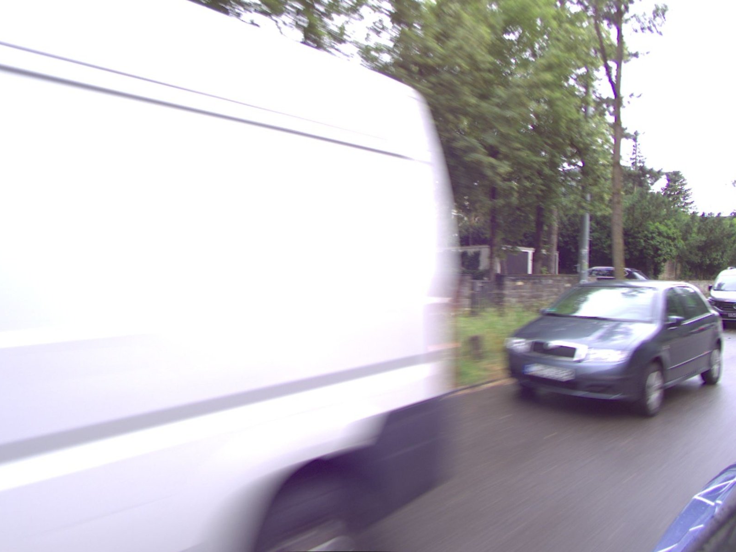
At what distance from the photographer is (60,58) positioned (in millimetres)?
1235

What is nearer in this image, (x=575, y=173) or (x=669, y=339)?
(x=669, y=339)

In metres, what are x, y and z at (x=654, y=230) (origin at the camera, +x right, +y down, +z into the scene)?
(15.23, -2.36, 25.31)

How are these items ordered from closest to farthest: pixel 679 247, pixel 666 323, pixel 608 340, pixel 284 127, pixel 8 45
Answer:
pixel 8 45
pixel 284 127
pixel 608 340
pixel 666 323
pixel 679 247

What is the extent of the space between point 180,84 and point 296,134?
41cm

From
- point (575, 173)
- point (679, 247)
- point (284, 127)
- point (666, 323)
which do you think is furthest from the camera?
point (679, 247)

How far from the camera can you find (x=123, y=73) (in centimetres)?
137

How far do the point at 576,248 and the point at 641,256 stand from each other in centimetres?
338

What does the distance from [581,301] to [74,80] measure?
738 cm

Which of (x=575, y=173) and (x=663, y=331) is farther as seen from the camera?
(x=575, y=173)

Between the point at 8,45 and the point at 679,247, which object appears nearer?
the point at 8,45

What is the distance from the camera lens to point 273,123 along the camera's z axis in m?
1.54

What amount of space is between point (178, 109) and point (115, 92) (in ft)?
0.62

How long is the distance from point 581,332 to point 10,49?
552 centimetres

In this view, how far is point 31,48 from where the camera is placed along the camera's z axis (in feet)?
3.91

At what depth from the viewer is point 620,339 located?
5.09 m

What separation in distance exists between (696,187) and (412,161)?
85.6 m

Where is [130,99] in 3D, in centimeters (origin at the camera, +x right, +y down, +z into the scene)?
(-70, -50, 129)

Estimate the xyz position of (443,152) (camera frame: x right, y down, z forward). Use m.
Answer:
(0.39, -0.62, 2.39)

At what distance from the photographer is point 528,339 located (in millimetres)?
5850

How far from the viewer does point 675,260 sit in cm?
2962

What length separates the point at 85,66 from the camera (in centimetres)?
124

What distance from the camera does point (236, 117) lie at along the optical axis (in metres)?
1.53
